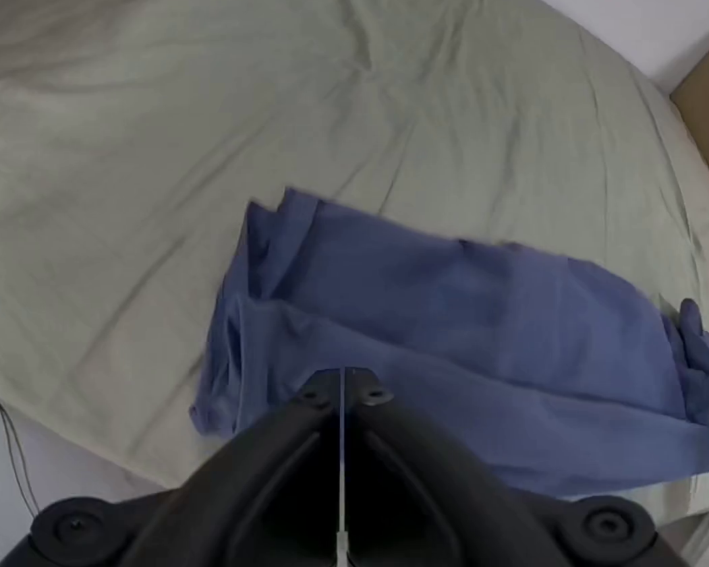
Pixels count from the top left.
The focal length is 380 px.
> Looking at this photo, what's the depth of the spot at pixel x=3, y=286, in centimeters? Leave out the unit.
16.2
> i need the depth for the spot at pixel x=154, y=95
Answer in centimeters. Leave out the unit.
24.8
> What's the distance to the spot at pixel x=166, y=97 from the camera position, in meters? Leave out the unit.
0.251
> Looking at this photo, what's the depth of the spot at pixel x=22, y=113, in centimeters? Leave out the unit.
19.9
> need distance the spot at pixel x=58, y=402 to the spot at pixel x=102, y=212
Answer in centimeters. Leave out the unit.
11.6
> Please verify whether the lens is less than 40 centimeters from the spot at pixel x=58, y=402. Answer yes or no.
Yes
